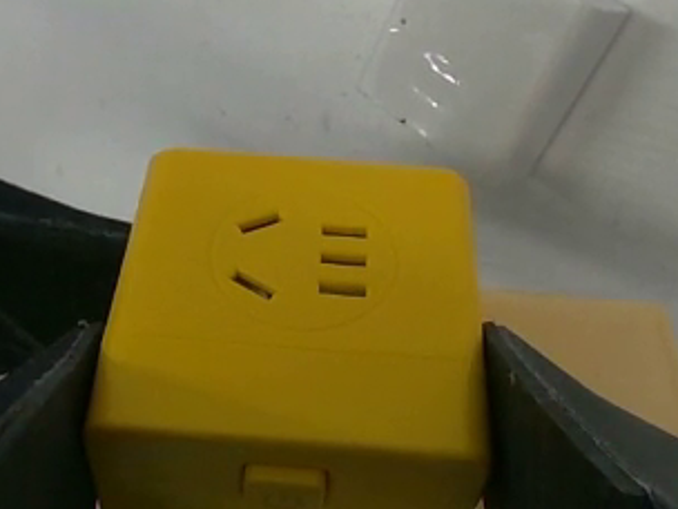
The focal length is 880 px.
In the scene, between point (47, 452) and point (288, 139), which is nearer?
point (47, 452)

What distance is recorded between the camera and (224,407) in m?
0.123

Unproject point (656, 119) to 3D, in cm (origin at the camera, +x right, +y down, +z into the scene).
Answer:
(8.6, -3.6, 24.0)

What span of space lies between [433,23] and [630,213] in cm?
7.6

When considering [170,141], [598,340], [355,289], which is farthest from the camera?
[170,141]

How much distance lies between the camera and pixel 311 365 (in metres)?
0.128

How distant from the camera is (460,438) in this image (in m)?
0.123

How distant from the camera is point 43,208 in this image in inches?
6.95

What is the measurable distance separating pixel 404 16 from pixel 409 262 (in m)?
0.125

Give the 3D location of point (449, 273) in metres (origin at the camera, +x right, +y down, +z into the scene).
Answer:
(0.018, 0.003, 0.142)

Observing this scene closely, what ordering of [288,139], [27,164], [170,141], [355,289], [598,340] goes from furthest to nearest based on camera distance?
1. [27,164]
2. [170,141]
3. [288,139]
4. [598,340]
5. [355,289]

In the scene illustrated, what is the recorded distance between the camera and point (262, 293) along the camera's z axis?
0.137 meters

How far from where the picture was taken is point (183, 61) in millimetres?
343

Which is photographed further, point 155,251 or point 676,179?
point 676,179

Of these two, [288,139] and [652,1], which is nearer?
[652,1]

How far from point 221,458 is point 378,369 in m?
0.026

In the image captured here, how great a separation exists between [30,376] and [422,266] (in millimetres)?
63

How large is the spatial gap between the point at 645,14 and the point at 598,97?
2.5cm

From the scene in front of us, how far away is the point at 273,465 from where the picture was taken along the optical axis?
0.126 m

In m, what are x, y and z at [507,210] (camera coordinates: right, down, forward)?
(0.051, -0.013, 0.272)

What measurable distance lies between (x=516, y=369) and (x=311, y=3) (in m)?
0.209

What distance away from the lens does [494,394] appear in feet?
0.431

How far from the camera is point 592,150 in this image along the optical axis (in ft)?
0.825
